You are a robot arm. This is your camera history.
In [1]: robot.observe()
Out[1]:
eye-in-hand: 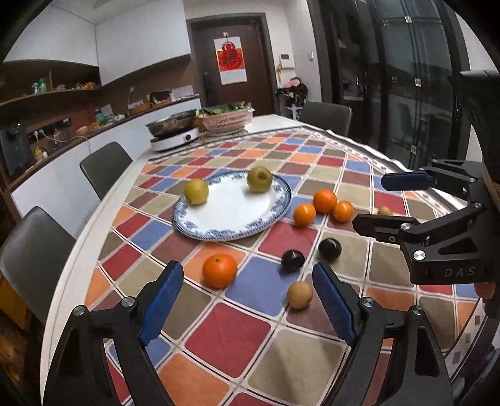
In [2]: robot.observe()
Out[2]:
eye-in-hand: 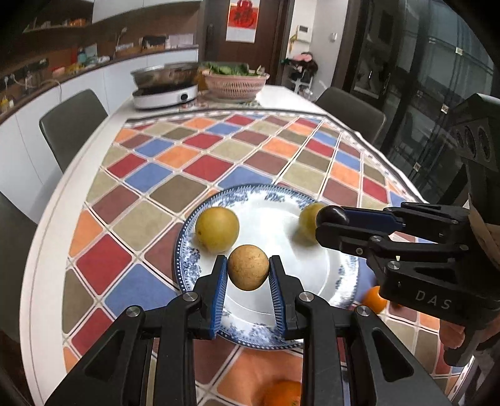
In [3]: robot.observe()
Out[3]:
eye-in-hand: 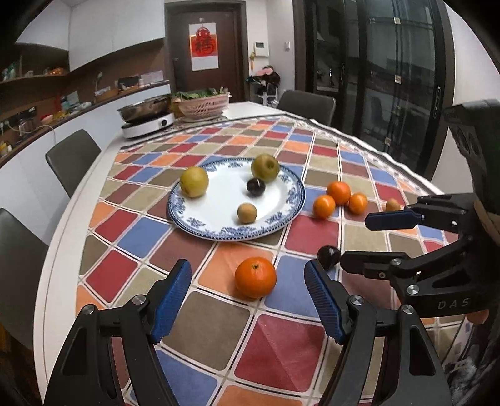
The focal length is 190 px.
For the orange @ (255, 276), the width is 0.039m.
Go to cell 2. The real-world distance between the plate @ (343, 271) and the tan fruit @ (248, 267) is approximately 0.154m.
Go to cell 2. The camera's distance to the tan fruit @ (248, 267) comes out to 0.102m.
